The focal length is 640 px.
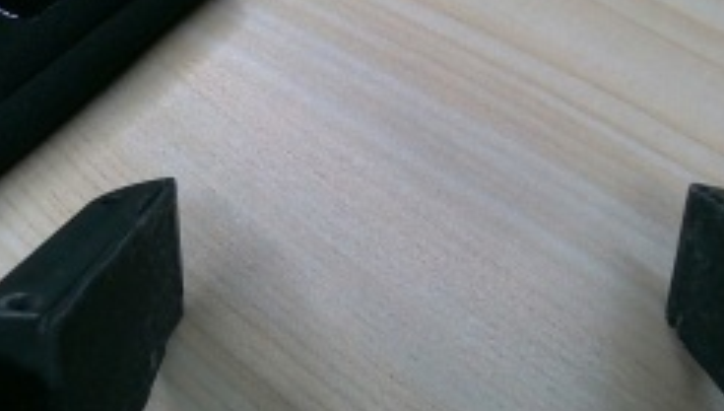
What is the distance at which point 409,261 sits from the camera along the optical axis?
0.106 m

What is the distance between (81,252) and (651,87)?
10.5cm

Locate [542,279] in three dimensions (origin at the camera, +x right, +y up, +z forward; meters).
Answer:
(0.029, -0.012, 0.105)

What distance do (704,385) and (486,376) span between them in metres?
0.033

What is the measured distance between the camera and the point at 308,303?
0.103m

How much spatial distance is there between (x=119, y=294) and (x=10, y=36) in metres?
0.067

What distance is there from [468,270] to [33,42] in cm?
8.4

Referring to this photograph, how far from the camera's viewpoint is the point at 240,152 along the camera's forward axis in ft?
0.379

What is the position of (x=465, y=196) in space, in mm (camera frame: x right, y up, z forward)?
(18, 2, 112)

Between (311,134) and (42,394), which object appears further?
(311,134)

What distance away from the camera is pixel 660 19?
12.9cm

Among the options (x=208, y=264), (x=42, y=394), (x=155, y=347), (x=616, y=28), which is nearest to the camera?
(x=42, y=394)

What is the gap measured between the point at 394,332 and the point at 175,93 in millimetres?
61

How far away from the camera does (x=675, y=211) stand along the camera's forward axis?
0.363ft

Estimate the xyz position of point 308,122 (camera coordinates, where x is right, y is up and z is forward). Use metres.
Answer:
(-0.010, 0.015, 0.118)

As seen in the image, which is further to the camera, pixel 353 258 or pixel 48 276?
pixel 353 258

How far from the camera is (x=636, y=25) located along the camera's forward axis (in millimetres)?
128

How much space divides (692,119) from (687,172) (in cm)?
1.2

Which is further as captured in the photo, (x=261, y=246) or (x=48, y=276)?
(x=261, y=246)

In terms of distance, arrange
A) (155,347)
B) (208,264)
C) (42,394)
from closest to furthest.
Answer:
1. (42,394)
2. (155,347)
3. (208,264)

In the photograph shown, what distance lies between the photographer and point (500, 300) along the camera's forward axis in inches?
4.08

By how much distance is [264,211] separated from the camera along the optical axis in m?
0.110

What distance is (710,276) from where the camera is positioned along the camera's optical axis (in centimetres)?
8.1
